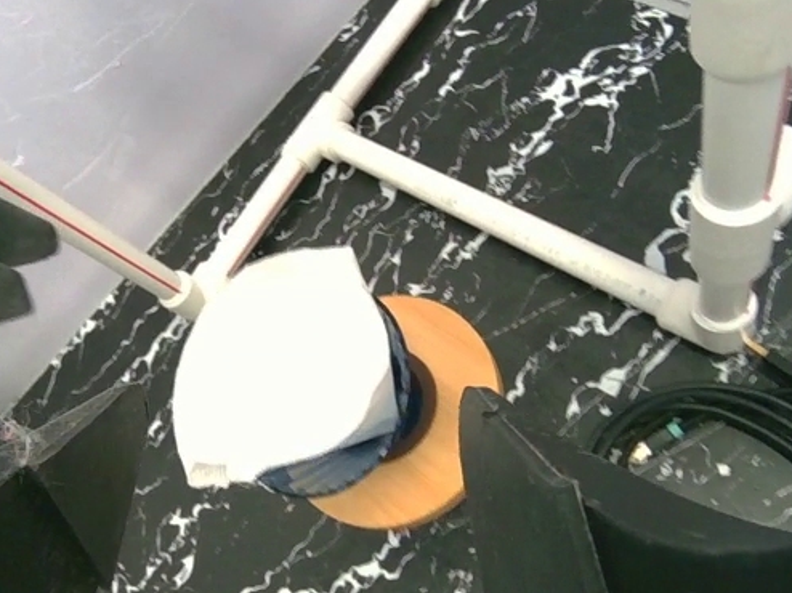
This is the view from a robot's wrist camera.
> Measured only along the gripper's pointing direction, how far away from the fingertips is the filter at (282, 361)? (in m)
0.077
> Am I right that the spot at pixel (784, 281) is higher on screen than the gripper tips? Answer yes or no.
yes
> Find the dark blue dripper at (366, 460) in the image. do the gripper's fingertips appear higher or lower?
higher
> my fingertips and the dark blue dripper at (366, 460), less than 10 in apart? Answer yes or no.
yes
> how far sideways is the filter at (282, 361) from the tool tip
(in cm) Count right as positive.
-1.0
